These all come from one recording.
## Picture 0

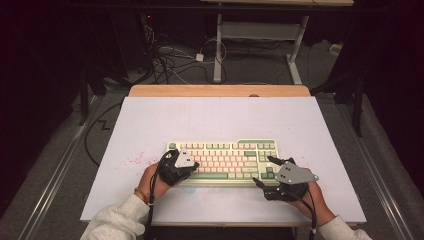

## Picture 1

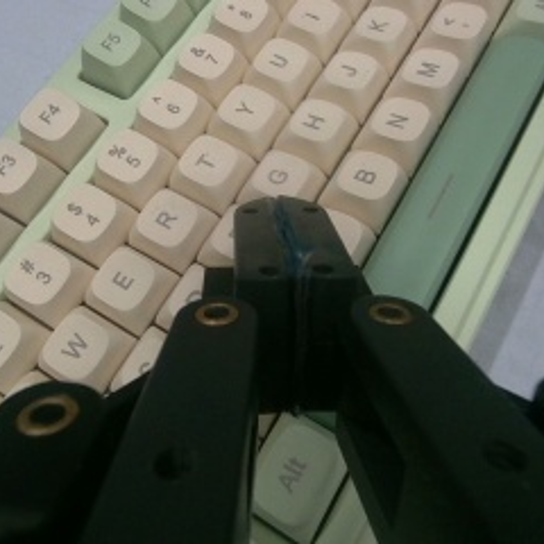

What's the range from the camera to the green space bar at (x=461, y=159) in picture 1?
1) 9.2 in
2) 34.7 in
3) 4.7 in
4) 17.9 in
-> 3)
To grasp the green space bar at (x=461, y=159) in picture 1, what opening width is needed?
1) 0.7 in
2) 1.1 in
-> 1)
